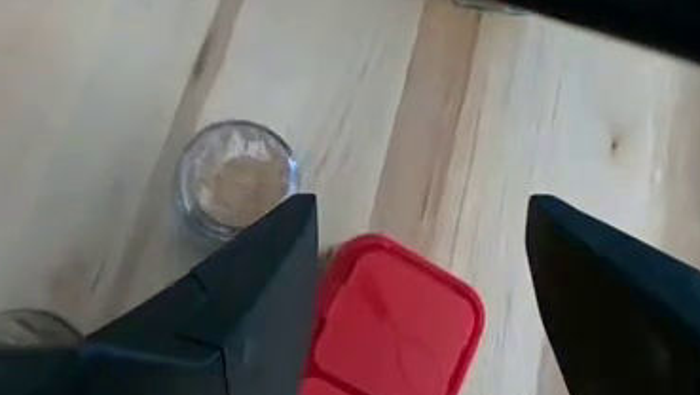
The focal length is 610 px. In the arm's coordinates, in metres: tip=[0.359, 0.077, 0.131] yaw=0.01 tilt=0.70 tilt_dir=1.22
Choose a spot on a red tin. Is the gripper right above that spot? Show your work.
Red tin: pixel (382, 342)
Spot straight below the gripper: (428, 219)
Error right in the picture ≈ 0.011 m (measured in the arm's xy plane; from this camera angle, the point appears left of the landing spot)
Error up in the picture ≈ -0.024 m
Picture right, in the arm's axes = (cos(yaw), sin(yaw)) = (cos(0.01), sin(0.01)) = (1.000, 0.010)
Picture up, in the arm's axes = (-sin(yaw), cos(yaw)) = (-0.010, 1.000)
Move = error right * picture right + error up * picture up = 0.011 * (1.000, 0.010) + (-0.024) * (-0.010, 1.000) = (0.011, -0.024) m
Goal = tip + move = (0.359, 0.077) + (0.011, -0.024) = (0.370, 0.053) m
Distance to move = sqrt(0.011^2 + (-0.024)^2) = 0.026 m
Lined up (within 0.02 m)? 0.026 >= 0.02, so no
